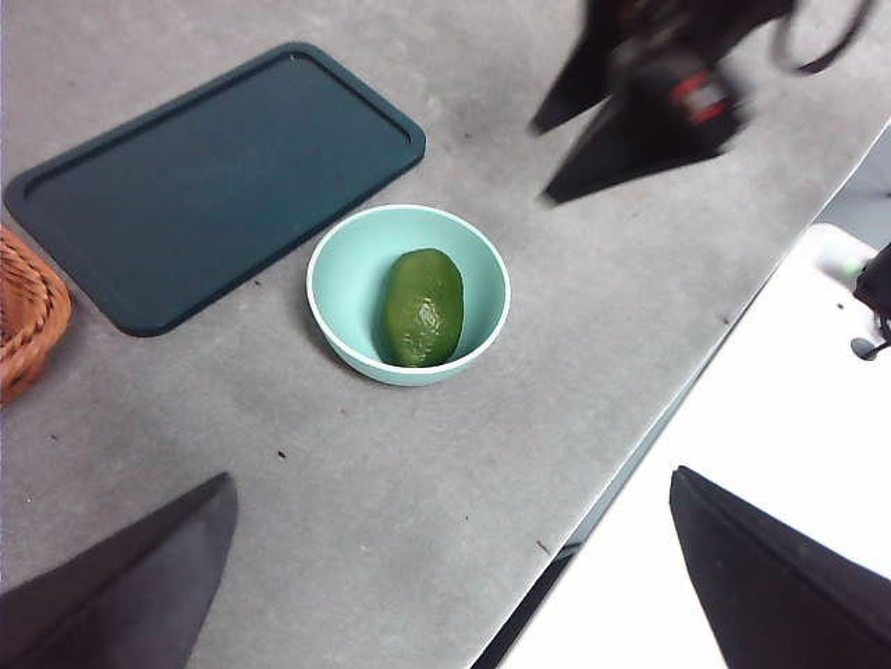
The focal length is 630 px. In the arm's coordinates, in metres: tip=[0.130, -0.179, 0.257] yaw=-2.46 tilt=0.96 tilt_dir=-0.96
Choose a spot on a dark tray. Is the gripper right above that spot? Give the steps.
Dark tray: at (210, 183)
Where the gripper would land: (410, 664)
Offset right in the image ≈ -0.156 m
Offset up in the image ≈ 0.307 m
Image right, in the arm's axes = (cos(yaw), sin(yaw)) = (cos(-2.46), sin(-2.46)) = (-0.777, -0.630)
Image up, in the arm's axes = (-sin(yaw), cos(yaw)) = (0.630, -0.777)
Move = offset right * image right + offset up * image up = -0.156 * (-0.777, -0.630) + 0.307 * (0.630, -0.777) = (0.315, -0.140) m
Target = tip + move = (0.130, -0.179) + (0.315, -0.140) = (0.445, -0.319) m
Distance to move = sqrt(0.315^2 + (-0.140)^2) = 0.345 m
Lined up (within 0.02 m)? 0.345 >= 0.02, so no
